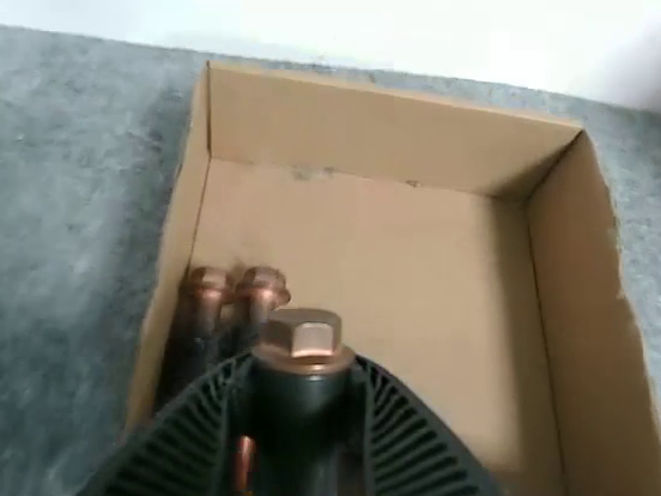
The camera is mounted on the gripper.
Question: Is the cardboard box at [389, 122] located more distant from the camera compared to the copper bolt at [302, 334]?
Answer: yes

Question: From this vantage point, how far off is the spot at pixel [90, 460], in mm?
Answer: about 186 millimetres

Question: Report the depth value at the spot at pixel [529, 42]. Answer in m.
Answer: about 0.280 metres

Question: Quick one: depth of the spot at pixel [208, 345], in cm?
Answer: about 20.2 centimetres

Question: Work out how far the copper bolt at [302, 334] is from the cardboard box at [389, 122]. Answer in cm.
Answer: about 15.5 centimetres

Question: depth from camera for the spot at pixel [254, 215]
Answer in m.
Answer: about 0.251 metres

